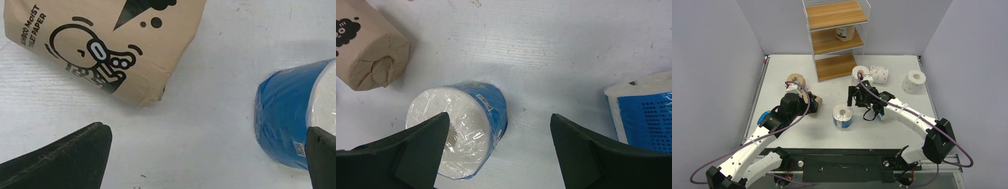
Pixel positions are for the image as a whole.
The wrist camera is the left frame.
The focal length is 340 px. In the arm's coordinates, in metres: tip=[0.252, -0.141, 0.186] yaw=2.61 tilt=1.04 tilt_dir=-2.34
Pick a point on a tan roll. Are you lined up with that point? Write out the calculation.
Tan roll: at (103, 21)
Where the gripper would land, going straight down: (143, 130)
Gap right in the picture ≈ -0.043 m
Gap up in the picture ≈ 0.070 m
Picture right, in the arm's axes = (cos(yaw), sin(yaw)) = (cos(2.61), sin(2.61)) = (-0.862, 0.507)
Picture up, in the arm's axes = (-sin(yaw), cos(yaw)) = (-0.507, -0.862)
Move = gap right × picture right + gap up × picture up = -0.043 × (-0.862, 0.507) + 0.070 × (-0.507, -0.862) = (0.002, -0.082) m
Goal = tip + move = (0.252, -0.141) + (0.002, -0.082) = (0.254, -0.223) m
Distance to move = √(0.002² + (-0.082)²) = 0.082 m
Lined up (within 0.02 m)? 0.082 ≥ 0.02, so no
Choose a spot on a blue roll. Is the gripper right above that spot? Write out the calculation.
Blue roll: at (333, 109)
Where the gripper would land, going straight down: (143, 130)
Gap right in the picture ≈ 0.132 m
Gap up in the picture ≈ 0.018 m
Picture right, in the arm's axes = (cos(yaw), sin(yaw)) = (cos(2.61), sin(2.61)) = (-0.862, 0.507)
Picture up, in the arm's axes = (-sin(yaw), cos(yaw)) = (-0.507, -0.862)
Move = gap right × picture right + gap up × picture up = 0.132 × (-0.862, 0.507) + 0.018 × (-0.507, -0.862) = (-0.123, 0.051) m
Goal = tip + move = (0.252, -0.141) + (-0.123, 0.051) = (0.129, -0.090) m
Distance to move = √((-0.123)² + 0.051²) = 0.133 m
Lined up (within 0.02 m)? 0.133 ≥ 0.02, so no
